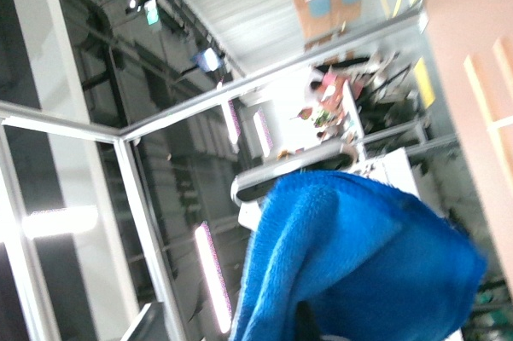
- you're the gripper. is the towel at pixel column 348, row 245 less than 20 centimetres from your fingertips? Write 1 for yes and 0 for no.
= 1
